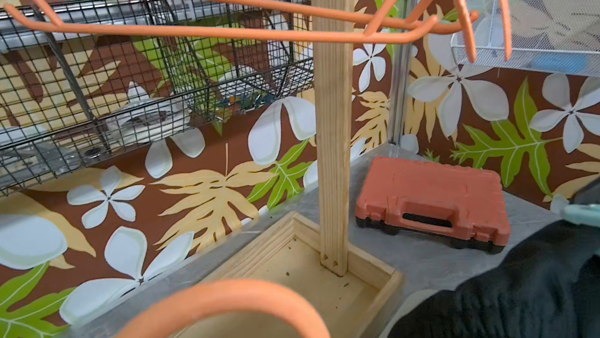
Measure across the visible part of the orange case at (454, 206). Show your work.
True span ≈ 26.0 cm
Edge pixels: (361, 192), (506, 214)
Apparent span = sqrt((506 - 361)^2 + (214 - 192)^2) = 147 px
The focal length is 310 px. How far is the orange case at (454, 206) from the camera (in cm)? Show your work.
Distance from the camera = focal length * true span / apparent span = 310 * 26.0 / 147 = 54.8 cm
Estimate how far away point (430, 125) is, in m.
0.854
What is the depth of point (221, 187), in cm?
61.3
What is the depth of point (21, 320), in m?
0.465
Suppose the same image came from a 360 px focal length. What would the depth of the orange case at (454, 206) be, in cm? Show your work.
Distance from the camera = focal length * true span / apparent span = 360 * 26.0 / 147 = 63.7 cm
